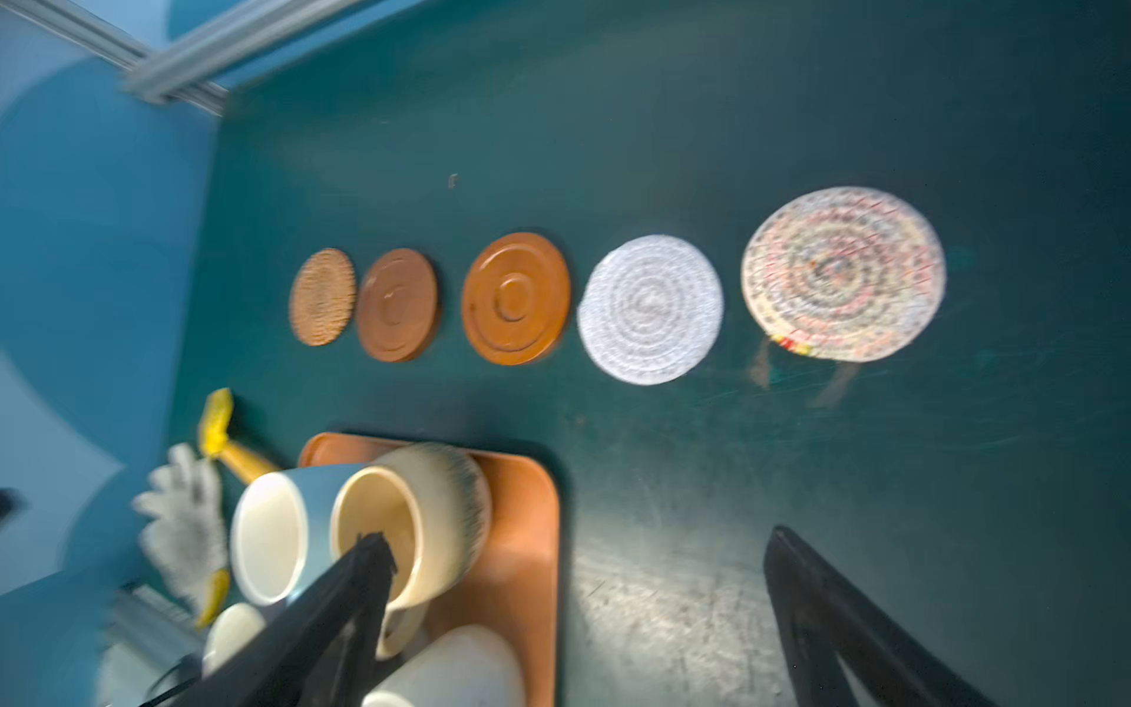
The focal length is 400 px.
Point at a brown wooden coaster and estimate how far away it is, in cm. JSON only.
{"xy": [324, 290], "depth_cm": 46.2}
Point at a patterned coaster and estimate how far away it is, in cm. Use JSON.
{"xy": [842, 261], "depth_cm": 25.0}
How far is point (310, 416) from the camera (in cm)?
45.0
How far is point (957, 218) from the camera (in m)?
0.234
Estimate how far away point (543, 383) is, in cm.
33.2
